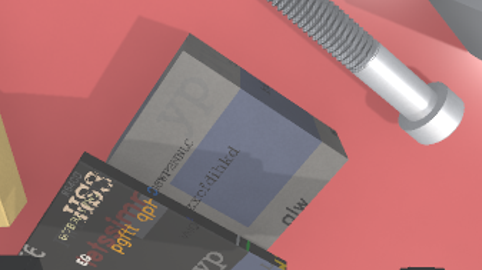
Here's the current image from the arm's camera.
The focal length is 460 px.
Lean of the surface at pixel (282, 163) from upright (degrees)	90°
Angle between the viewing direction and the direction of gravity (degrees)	26°
